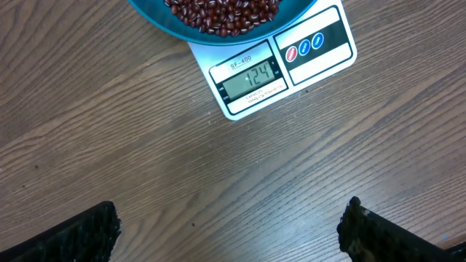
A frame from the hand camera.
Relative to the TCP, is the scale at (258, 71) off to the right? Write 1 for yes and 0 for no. 1
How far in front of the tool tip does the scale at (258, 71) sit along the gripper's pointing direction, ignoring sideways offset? The approach depth from the fingertips to the scale at (258, 71) is about 17.9 cm.
